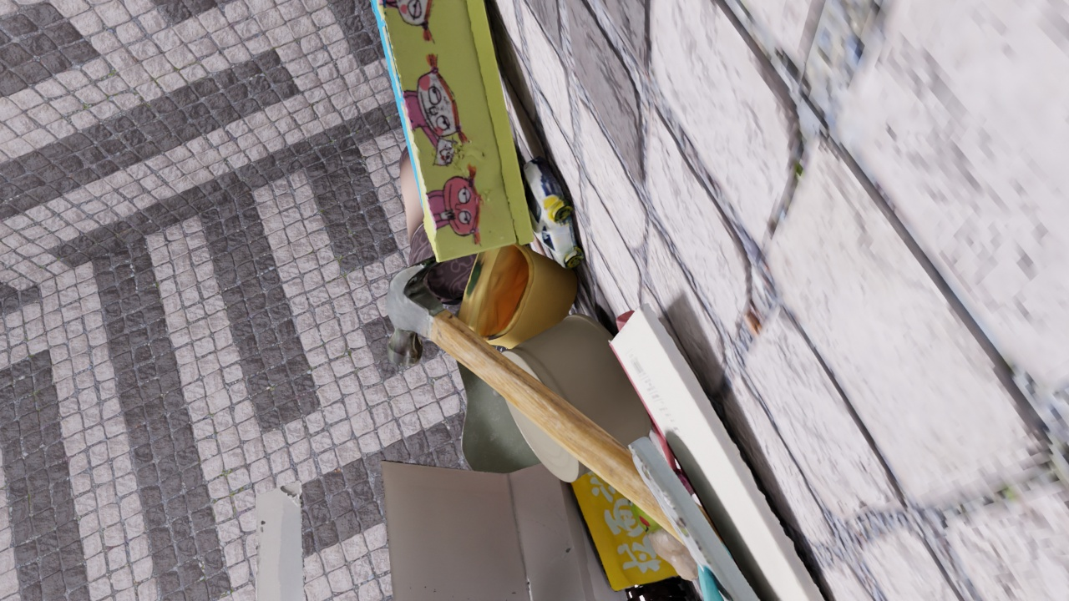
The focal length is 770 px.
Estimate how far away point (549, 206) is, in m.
0.584
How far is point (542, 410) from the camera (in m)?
0.559
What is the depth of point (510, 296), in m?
0.696
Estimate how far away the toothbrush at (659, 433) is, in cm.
55.2
